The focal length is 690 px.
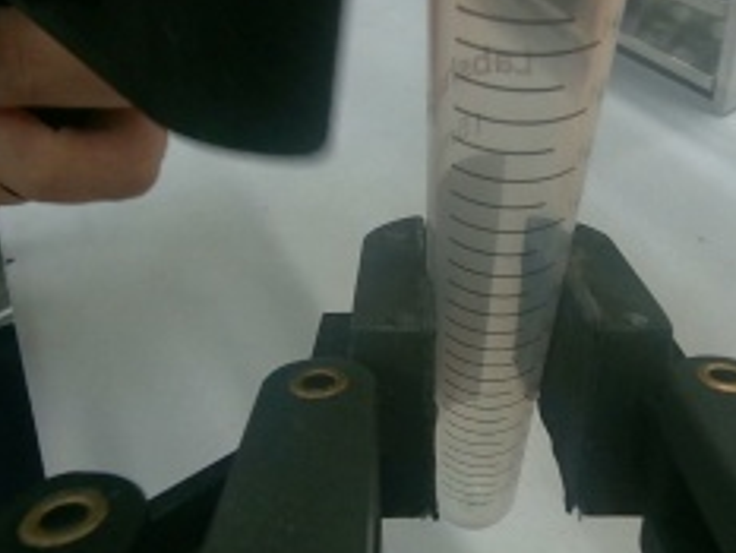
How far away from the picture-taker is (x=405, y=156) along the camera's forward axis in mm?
276

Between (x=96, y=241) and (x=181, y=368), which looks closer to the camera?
(x=181, y=368)

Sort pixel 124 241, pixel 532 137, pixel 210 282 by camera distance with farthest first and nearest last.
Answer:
pixel 124 241
pixel 210 282
pixel 532 137

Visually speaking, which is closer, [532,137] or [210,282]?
[532,137]

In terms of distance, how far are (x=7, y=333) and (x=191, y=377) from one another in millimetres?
150

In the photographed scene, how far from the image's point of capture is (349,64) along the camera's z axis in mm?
334

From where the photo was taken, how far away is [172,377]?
0.752ft

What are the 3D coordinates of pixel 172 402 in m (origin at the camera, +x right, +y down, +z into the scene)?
(-0.061, 0.040, 0.223)

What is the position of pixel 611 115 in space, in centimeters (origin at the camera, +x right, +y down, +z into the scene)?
(9.7, -6.4, 26.5)

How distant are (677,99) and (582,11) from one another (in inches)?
9.45

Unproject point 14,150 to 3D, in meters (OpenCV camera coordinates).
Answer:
(-0.071, -0.025, 0.145)

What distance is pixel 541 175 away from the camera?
0.061 m

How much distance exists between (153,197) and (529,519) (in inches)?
8.10

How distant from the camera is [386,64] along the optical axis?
12.83 inches

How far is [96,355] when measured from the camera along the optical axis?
0.245m

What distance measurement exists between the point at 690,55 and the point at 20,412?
0.973ft

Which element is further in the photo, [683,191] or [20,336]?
[20,336]

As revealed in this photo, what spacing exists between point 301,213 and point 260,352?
0.213 ft

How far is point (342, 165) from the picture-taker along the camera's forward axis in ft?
0.924

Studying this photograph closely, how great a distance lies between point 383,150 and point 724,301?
0.145 metres

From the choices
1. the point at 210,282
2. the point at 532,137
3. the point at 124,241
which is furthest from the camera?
the point at 124,241

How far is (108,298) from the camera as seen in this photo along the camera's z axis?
0.262 m

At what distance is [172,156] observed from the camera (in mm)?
314
